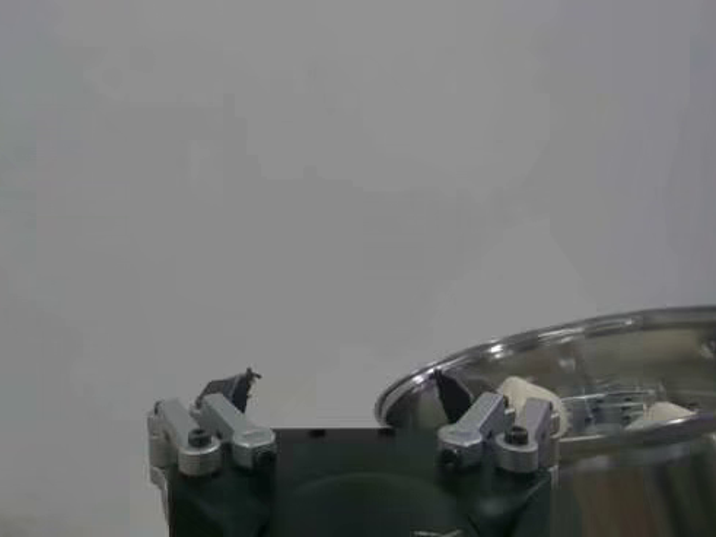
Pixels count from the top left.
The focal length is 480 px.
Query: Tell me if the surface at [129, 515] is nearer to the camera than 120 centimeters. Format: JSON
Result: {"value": true}
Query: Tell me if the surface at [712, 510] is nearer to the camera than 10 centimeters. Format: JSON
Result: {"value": false}
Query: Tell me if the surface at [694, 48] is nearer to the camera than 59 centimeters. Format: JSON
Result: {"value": false}
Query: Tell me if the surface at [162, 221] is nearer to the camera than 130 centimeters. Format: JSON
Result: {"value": true}
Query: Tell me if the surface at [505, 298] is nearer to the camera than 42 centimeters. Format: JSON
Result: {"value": false}
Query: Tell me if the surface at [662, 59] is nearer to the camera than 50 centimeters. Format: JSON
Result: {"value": false}
